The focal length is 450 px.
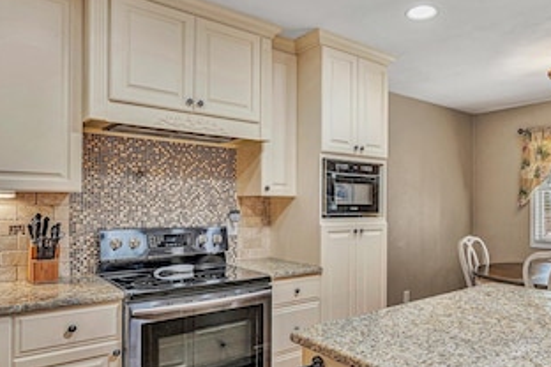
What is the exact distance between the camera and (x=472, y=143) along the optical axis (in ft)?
16.2

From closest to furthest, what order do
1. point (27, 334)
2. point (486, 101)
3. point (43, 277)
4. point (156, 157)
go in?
point (27, 334) → point (43, 277) → point (156, 157) → point (486, 101)

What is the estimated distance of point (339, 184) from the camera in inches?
117

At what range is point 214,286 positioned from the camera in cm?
233

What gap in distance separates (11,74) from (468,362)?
7.19 ft

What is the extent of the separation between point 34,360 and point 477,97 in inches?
161

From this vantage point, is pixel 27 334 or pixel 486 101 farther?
pixel 486 101

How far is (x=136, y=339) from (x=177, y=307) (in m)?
0.22

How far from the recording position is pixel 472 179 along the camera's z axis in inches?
193

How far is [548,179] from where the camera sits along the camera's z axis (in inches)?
167

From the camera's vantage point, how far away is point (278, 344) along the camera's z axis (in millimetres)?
2641

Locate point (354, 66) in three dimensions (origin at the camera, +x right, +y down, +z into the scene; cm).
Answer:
(55, -79, 306)

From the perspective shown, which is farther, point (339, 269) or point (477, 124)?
point (477, 124)

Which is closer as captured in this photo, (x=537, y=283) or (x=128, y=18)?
(x=128, y=18)

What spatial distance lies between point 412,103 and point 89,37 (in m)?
3.06

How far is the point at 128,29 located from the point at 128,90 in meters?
0.30

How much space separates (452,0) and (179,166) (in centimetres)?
184

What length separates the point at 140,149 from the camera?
277cm

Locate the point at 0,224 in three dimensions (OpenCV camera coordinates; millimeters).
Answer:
(-1307, 212, 2407)

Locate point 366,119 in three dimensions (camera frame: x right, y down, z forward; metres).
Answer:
(0.65, -0.44, 3.11)

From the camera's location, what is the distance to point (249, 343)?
2478 mm

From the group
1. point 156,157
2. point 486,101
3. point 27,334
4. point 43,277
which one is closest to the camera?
point 27,334

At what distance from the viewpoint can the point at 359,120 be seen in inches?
121
